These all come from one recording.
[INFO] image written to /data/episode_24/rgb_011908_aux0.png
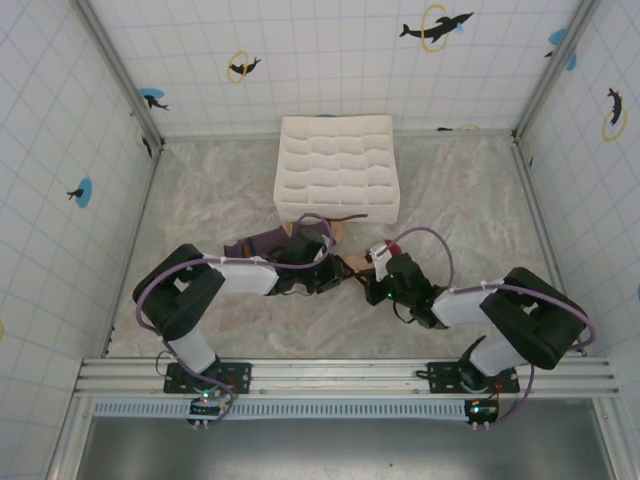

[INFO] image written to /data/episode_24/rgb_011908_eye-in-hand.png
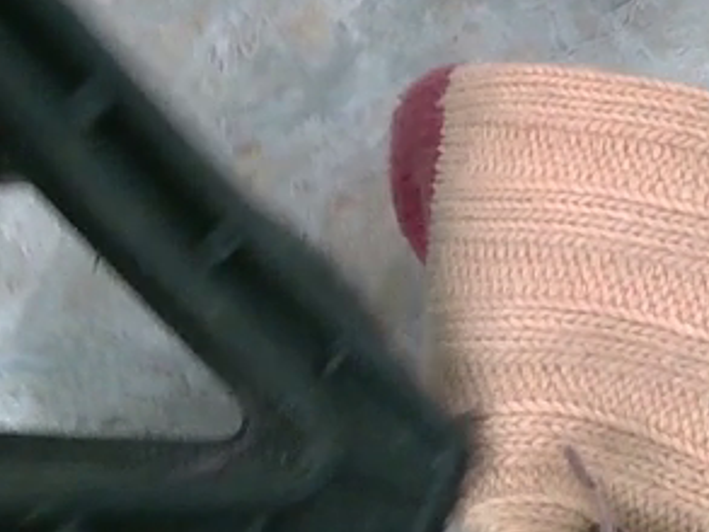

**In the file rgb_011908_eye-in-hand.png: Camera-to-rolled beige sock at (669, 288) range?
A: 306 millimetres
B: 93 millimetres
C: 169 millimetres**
B

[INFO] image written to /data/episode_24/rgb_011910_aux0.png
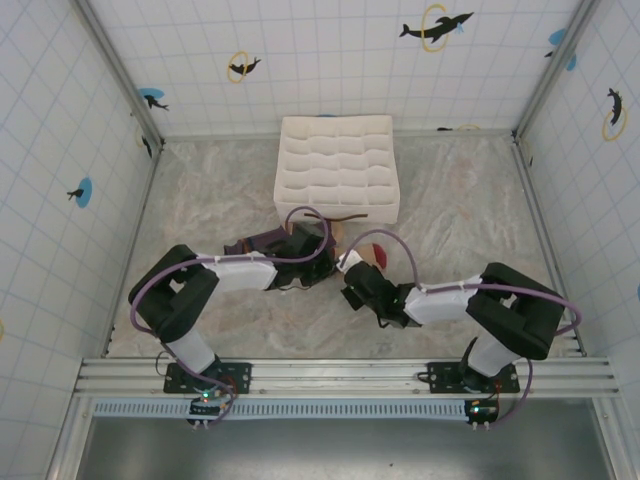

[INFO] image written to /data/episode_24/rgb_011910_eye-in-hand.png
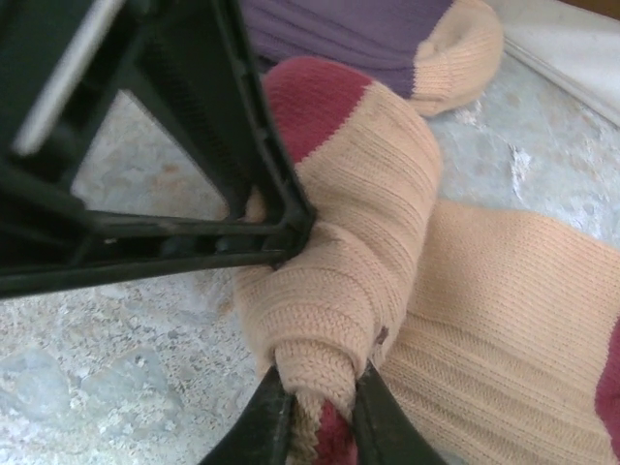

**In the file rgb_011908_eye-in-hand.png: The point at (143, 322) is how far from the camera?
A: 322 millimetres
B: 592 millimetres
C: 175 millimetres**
C

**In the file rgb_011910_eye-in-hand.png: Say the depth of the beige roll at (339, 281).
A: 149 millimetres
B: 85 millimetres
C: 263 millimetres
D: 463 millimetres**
B

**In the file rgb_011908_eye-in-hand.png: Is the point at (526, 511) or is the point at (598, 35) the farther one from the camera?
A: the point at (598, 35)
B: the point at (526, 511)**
A

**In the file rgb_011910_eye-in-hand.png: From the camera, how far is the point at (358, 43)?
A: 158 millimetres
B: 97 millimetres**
A

